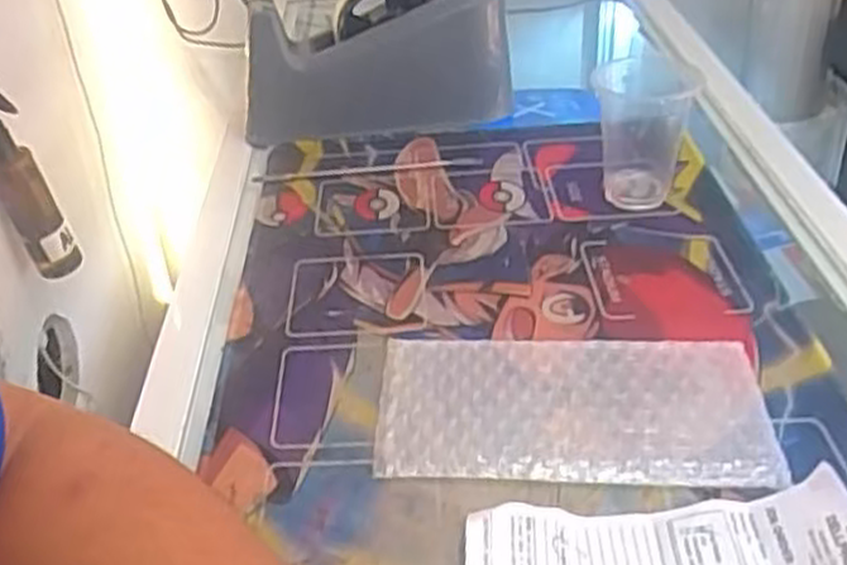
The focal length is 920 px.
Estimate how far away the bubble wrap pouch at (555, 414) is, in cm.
42.4
